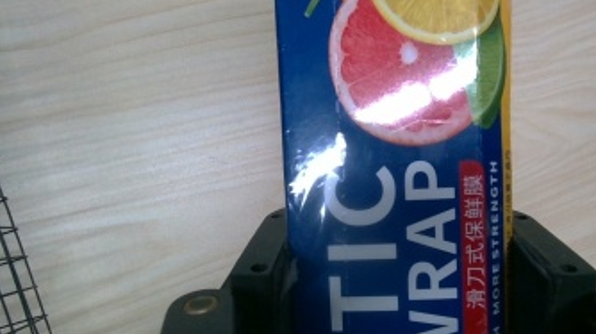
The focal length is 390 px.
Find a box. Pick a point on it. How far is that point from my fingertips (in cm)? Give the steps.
Where the fingertips would meet: pixel (390, 236), depth ≈ 11.4 cm
Box: pixel (395, 79), depth ≈ 7.9 cm
Ahead = object depth − fingertip depth = 7.9 − 11.4 = -3.5 cm
Right of the fingertips ≈ -0.2 cm
Down from the fingertips ≈ -3.4 cm
Distance = √(ahead² + right² + down²) = √((-3.5)² + (-0.2)² + (-3.4)²) = 4.9 cm
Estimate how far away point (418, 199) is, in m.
0.08
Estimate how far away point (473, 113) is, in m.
0.08
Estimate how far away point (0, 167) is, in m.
0.20
